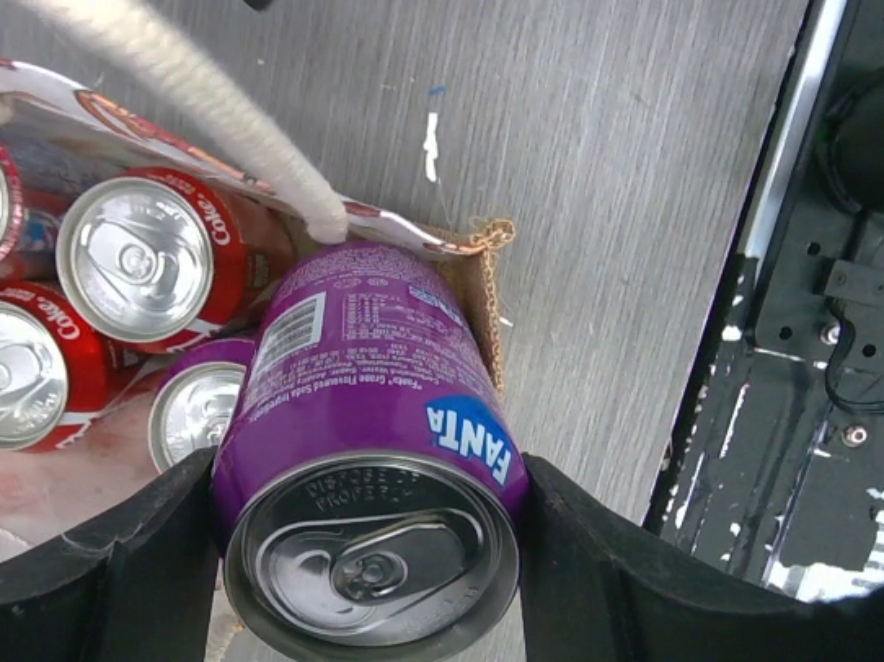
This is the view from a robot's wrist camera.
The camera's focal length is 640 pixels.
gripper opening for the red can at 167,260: 0.068 metres
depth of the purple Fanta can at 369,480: 0.106 metres
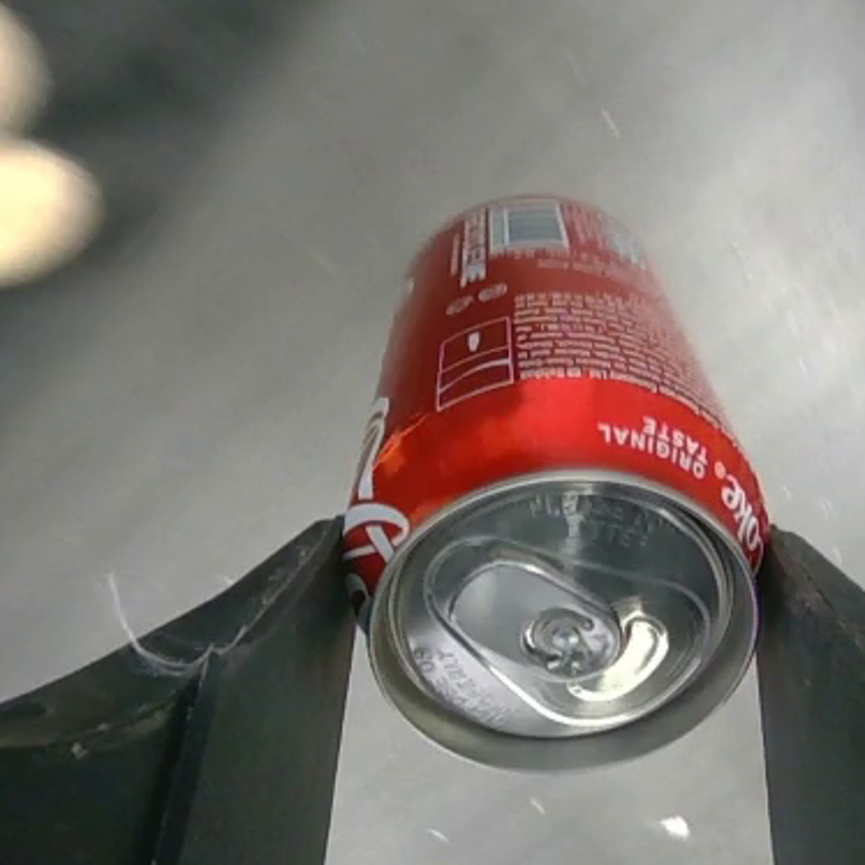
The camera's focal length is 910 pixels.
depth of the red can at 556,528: 0.120 metres
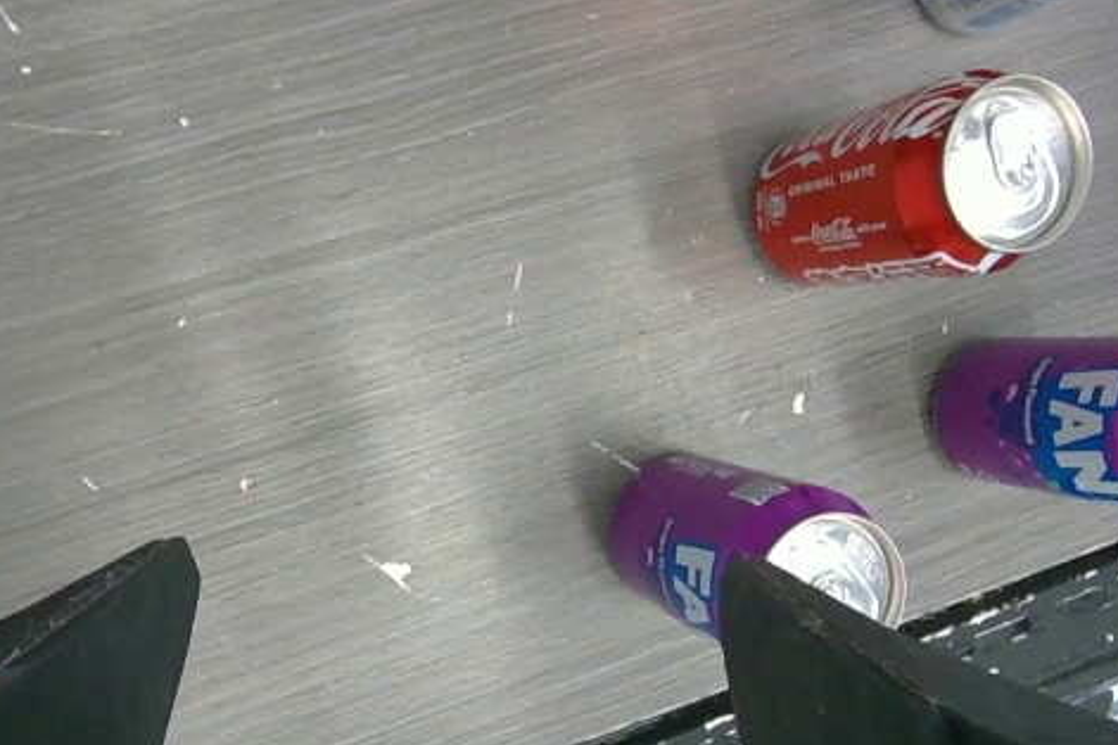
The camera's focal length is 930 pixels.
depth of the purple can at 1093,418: 0.335 metres
